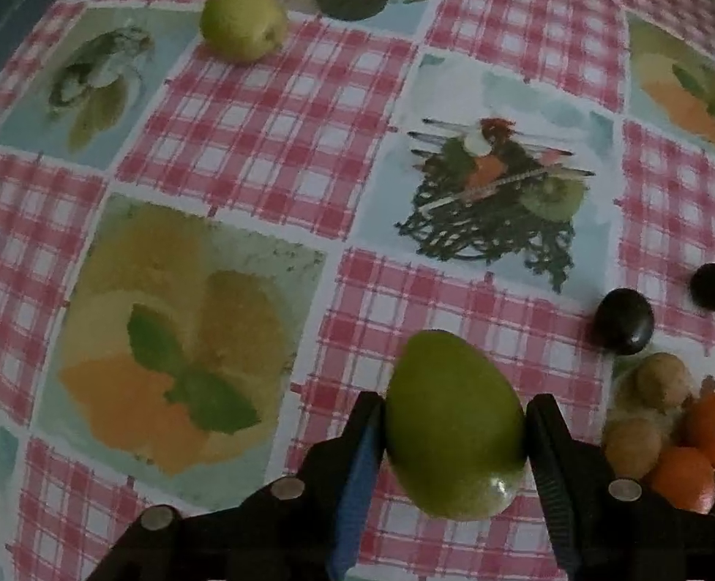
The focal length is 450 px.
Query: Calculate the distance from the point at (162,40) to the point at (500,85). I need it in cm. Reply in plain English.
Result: Straight line: 19.8cm.
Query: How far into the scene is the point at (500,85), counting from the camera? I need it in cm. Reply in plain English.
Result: Roughly 21.2cm from the viewpoint.
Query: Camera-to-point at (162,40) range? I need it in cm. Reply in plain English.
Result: The depth is 21.9cm.
